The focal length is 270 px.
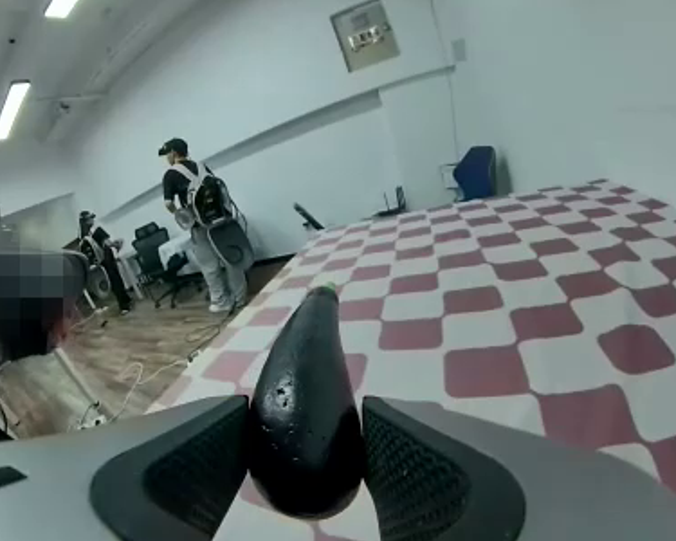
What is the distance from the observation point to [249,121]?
6.976 ft

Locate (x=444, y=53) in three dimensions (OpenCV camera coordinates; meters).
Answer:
(0.791, -1.518, 1.565)

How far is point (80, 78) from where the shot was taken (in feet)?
5.800

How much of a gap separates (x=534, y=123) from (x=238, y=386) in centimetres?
143.2

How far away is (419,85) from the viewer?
1.744m

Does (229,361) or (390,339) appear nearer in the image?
(390,339)

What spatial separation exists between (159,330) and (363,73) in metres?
2.813

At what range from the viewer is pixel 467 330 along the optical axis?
31.6cm

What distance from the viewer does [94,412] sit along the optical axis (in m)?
1.289

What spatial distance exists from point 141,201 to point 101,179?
2.696 feet

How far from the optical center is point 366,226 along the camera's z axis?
2.775ft

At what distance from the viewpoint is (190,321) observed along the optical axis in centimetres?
221.3

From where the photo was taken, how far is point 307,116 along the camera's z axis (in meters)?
2.074

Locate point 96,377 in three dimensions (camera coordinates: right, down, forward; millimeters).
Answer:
(-1987, 928, 1674)

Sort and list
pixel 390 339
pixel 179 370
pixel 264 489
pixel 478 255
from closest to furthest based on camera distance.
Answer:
1. pixel 264 489
2. pixel 390 339
3. pixel 478 255
4. pixel 179 370

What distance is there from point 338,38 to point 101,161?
3332 millimetres

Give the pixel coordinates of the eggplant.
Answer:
(303, 410)

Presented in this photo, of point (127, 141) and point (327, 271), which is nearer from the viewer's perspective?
point (327, 271)
